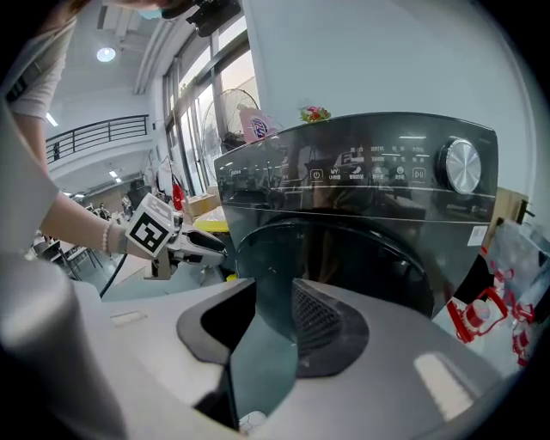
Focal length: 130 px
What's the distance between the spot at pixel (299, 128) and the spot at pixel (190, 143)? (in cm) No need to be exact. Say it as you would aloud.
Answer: two hundred eighty-two centimetres
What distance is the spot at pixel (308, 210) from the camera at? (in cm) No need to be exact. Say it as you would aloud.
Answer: twenty centimetres
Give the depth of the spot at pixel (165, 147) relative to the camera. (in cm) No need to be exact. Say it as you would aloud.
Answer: two hundred sixty-two centimetres
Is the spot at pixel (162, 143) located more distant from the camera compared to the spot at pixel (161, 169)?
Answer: yep
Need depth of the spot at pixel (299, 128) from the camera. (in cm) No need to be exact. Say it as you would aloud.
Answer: seventeen centimetres
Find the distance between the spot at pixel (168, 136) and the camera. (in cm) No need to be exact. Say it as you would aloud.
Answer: two hundred fifty-seven centimetres
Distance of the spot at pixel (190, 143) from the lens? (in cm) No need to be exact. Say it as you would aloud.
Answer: two hundred eight centimetres
